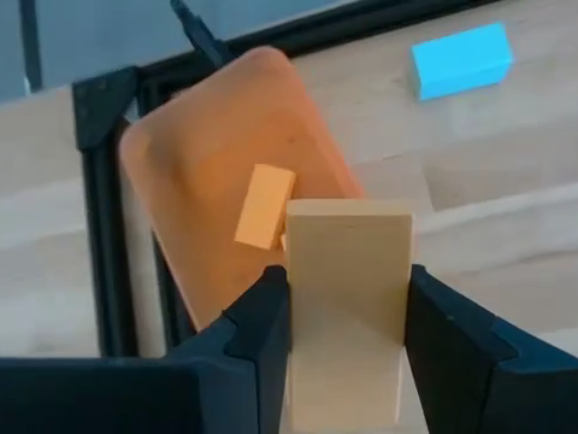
the orange block @ column 264, row 205 depth (from camera) = 0.288 m
sensor-to-spot at pixel column 523, row 24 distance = 0.283 m
the orange bin @ column 223, row 158 to the pale wooden block @ column 348, row 306 straight line = 0.246 m
shallower of the orange bin @ column 223, row 158 and the pale wooden block @ column 348, row 306 = The pale wooden block
the spot at pixel column 371, row 408 camera depth = 0.101 m
